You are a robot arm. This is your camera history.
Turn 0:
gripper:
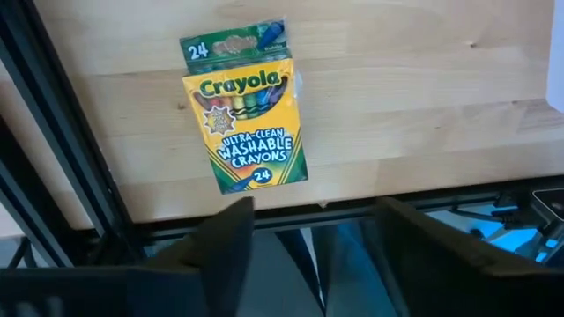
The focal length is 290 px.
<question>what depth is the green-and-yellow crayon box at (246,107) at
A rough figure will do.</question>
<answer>0.19 meters</answer>
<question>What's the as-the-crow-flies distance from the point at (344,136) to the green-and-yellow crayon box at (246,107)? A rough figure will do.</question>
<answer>0.10 meters</answer>
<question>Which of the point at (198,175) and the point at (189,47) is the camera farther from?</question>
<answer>The point at (198,175)</answer>
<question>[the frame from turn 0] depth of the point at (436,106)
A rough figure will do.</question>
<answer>0.24 meters</answer>
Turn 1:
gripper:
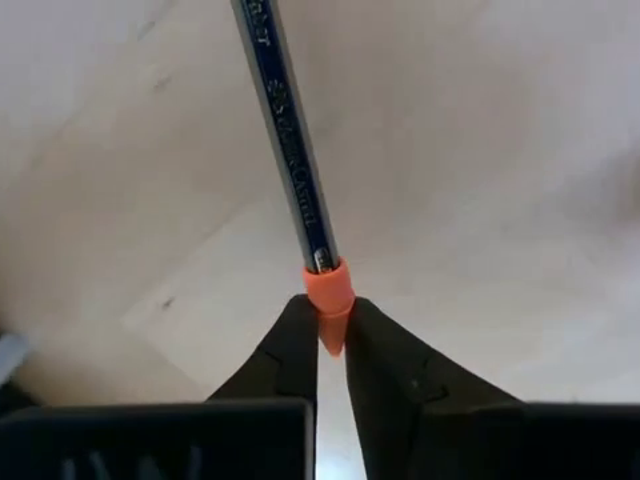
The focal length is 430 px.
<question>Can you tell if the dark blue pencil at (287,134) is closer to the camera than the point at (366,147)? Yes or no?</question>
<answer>Yes</answer>
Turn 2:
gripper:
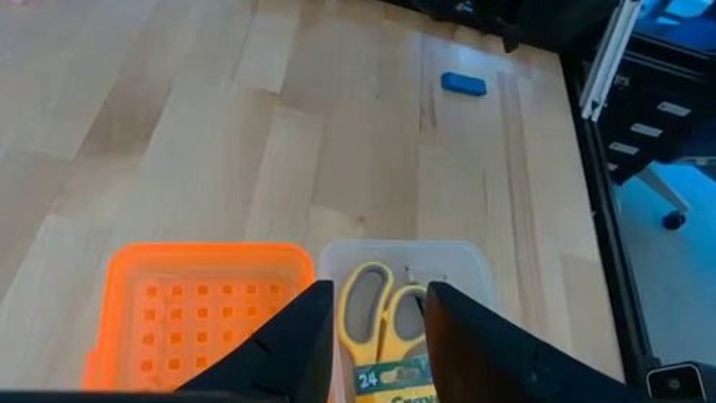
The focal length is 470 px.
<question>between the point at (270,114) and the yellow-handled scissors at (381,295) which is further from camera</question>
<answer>The point at (270,114)</answer>
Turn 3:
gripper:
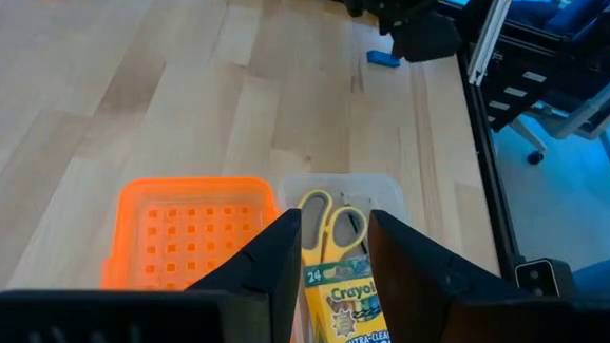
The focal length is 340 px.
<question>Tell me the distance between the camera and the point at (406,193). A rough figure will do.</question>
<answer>0.41 meters</answer>
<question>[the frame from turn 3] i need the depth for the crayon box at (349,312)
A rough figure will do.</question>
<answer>0.28 meters</answer>
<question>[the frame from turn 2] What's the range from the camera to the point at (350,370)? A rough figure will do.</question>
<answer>0.32 meters</answer>
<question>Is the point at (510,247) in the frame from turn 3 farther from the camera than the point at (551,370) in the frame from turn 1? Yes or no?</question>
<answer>Yes</answer>
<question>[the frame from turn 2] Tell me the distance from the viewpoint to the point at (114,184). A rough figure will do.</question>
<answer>0.35 meters</answer>
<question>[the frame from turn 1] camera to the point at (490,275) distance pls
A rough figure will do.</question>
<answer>0.13 meters</answer>
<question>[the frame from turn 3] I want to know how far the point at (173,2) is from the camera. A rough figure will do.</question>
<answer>0.46 meters</answer>
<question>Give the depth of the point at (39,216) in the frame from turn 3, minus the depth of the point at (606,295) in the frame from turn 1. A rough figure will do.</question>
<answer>0.17 meters</answer>
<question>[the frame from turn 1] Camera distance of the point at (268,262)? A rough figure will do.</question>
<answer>0.13 meters</answer>
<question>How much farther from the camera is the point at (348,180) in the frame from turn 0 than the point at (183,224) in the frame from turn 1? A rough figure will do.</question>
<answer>0.16 meters</answer>
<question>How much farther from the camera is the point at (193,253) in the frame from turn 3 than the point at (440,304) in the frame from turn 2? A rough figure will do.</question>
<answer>0.22 meters</answer>
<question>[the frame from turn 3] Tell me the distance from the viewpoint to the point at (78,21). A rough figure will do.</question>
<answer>0.40 meters</answer>
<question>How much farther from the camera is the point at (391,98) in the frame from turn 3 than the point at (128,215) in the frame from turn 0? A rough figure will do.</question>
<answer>0.21 meters</answer>
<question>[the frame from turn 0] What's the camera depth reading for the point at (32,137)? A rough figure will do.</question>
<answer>0.21 meters</answer>
